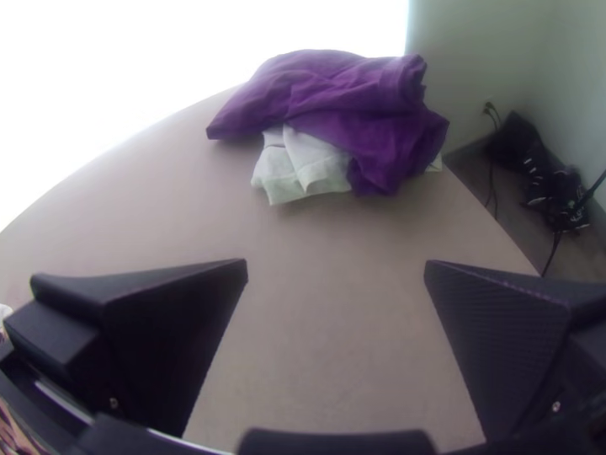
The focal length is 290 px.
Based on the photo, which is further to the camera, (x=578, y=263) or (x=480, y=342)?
(x=578, y=263)

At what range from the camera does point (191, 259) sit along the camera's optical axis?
0.30m

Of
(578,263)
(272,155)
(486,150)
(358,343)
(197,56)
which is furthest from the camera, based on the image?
(486,150)

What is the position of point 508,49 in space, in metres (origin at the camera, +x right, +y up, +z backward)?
(0.805, 0.692, -0.762)

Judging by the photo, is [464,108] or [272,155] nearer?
[272,155]

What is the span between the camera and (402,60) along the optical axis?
256mm

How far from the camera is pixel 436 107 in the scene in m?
0.93

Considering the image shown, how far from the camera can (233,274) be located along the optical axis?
0.10m

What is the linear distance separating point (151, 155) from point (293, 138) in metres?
0.25

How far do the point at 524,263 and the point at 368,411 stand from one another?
212 millimetres

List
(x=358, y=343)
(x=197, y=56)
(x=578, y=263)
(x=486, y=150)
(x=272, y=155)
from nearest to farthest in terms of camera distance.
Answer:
(x=358, y=343), (x=272, y=155), (x=197, y=56), (x=578, y=263), (x=486, y=150)

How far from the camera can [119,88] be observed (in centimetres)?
50.5

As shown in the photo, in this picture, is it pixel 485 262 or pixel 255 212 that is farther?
pixel 255 212

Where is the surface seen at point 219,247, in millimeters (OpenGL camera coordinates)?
(-91, -23, -304)

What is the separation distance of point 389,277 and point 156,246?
262mm

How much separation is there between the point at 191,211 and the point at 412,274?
0.26m

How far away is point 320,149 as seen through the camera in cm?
28.8

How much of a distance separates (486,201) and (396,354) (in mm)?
1225

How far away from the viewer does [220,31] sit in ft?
1.66

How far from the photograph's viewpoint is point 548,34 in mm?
710

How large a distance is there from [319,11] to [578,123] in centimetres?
128.3

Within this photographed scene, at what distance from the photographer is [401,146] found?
0.24 meters

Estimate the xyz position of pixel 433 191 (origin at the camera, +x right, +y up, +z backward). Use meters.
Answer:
(0.144, 0.038, -0.296)
